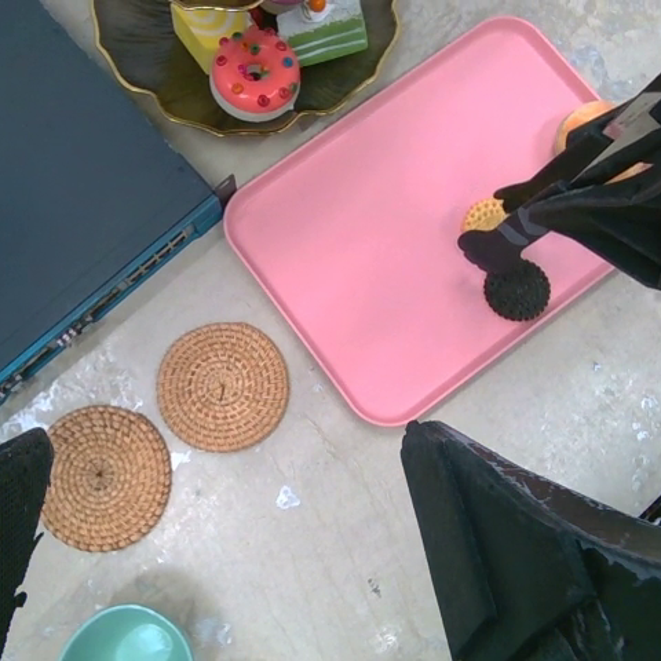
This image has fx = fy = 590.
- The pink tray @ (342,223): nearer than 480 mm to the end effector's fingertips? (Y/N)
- Y
